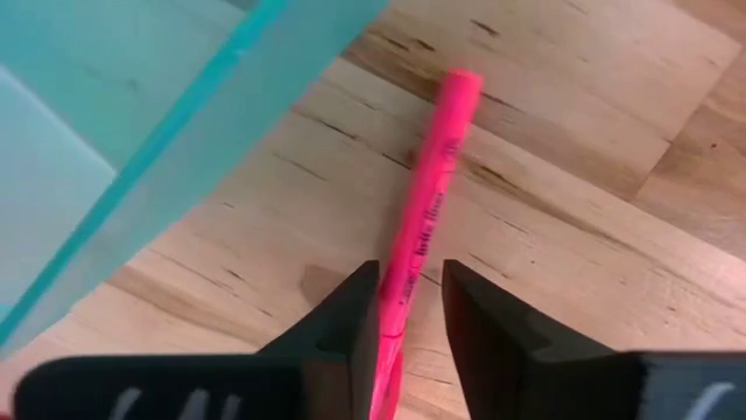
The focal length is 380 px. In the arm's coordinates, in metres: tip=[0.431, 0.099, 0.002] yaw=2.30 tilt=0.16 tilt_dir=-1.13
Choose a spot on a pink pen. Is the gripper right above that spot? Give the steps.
Pink pen: pixel (459, 89)
Going straight down, the gripper lands at: (416, 274)
Gap right in the picture ≈ 0.009 m
Gap up in the picture ≈ 0.050 m
Picture right, in the arm's axes = (cos(yaw), sin(yaw)) = (cos(2.30), sin(2.30)) = (-0.666, 0.746)
Picture up, in the arm's axes = (-sin(yaw), cos(yaw)) = (-0.746, -0.666)
Move = gap right * picture right + gap up * picture up = 0.009 * (-0.666, 0.746) + 0.050 * (-0.746, -0.666) = (-0.043, -0.027) m
New position = tip + move = (0.431, 0.099) + (-0.043, -0.027) = (0.388, 0.072) m
Length of the move = sqrt((-0.043)^2 + (-0.027)^2) = 0.051 m
Lined up (within 0.02 m)? 0.051 >= 0.02, so no
